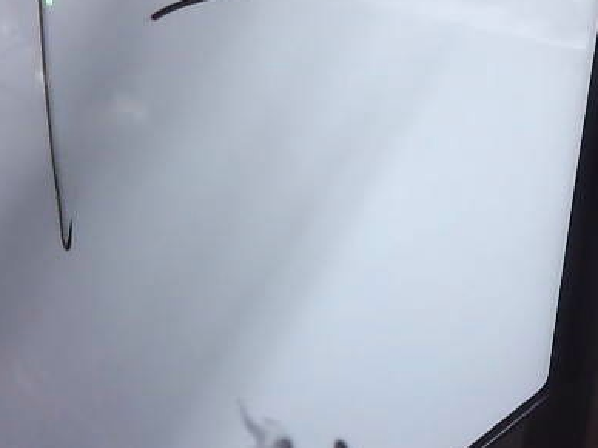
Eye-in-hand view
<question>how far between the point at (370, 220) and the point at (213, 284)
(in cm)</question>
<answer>7.5 cm</answer>
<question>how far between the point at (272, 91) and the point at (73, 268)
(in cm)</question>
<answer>8.4 cm</answer>
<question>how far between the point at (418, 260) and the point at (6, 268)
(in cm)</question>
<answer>18.1 cm</answer>
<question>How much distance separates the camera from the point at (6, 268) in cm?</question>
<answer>20.8 cm</answer>
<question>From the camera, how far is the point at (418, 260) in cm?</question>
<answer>32.6 cm</answer>
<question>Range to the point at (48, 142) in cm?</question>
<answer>20.0 cm</answer>
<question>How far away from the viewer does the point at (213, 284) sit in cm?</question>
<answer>25.6 cm</answer>
